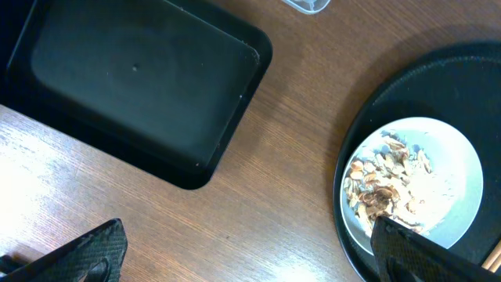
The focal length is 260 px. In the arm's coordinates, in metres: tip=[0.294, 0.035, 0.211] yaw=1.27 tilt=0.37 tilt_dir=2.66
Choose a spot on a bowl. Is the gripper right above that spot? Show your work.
Bowl: pixel (425, 133)
Going straight down, the gripper lands at: (237, 152)
Error right in the image ≈ 0.240 m
Error up in the image ≈ 0.027 m
Image right, in the arm's axes = (cos(yaw), sin(yaw)) = (cos(1.27), sin(1.27)) = (0.296, 0.955)
Image up, in the arm's axes = (-sin(yaw), cos(yaw)) = (-0.955, 0.296)
Move = error right × image right + error up × image up = 0.240 × (0.296, 0.955) + 0.027 × (-0.955, 0.296) = (0.045, 0.237) m
New position = tip + move = (0.294, 0.035) + (0.045, 0.237) = (0.339, 0.272) m
Distance to move = √(0.045² + 0.237²) = 0.241 m
Lined up (within 0.02 m)? 0.241 ≥ 0.02, so no
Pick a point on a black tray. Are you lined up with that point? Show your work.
Black tray: pixel (136, 71)
Going straight down, the gripper lands at: (237, 152)
Error right in the image ≈ -0.117 m
Error up in the image ≈ 0.095 m
Image right, in the arm's axes = (cos(yaw), sin(yaw)) = (cos(1.27), sin(1.27)) = (0.296, 0.955)
Image up, in the arm's axes = (-sin(yaw), cos(yaw)) = (-0.955, 0.296)
Move = error right × image right + error up × image up = -0.117 × (0.296, 0.955) + 0.095 × (-0.955, 0.296) = (-0.125, -0.084) m
New position = tip + move = (0.294, 0.035) + (-0.125, -0.084) = (0.169, -0.049) m
Distance to move = √((-0.125)² + (-0.084)²) = 0.151 m
Lined up (within 0.02 m)? 0.151 ≥ 0.02, so no
